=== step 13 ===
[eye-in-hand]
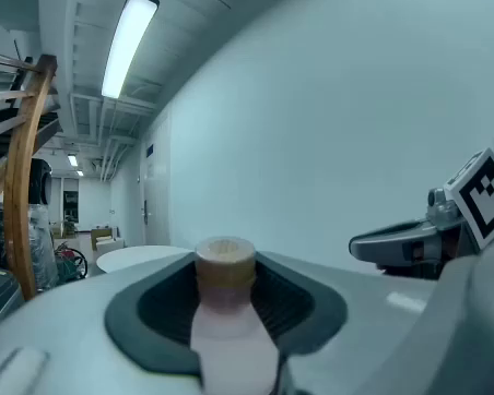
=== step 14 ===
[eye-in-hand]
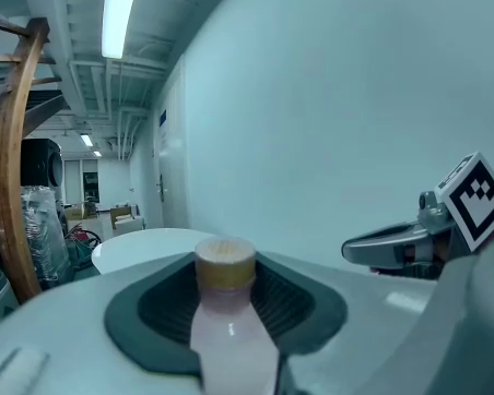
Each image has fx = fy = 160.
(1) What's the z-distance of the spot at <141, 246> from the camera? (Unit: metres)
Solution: I'd say 0.68 m.
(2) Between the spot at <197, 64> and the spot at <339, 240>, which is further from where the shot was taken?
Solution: The spot at <197, 64> is further.
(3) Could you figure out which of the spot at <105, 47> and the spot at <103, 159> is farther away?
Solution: The spot at <103, 159> is further.
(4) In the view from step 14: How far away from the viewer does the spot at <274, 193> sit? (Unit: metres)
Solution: It's about 0.59 m away.
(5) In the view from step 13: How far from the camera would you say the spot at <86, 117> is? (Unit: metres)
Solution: It's about 1.66 m away.
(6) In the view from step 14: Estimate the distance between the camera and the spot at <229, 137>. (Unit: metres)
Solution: Close to 0.72 m.
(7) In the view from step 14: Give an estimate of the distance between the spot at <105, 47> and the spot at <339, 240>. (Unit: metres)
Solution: They're about 1.84 m apart.
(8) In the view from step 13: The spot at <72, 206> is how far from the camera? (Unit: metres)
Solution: Looks like 2.98 m.
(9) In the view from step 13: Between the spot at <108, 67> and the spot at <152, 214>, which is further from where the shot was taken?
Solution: the spot at <152, 214>
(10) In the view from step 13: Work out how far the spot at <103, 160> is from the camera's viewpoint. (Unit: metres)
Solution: The camera is 2.83 m from the spot at <103, 160>.
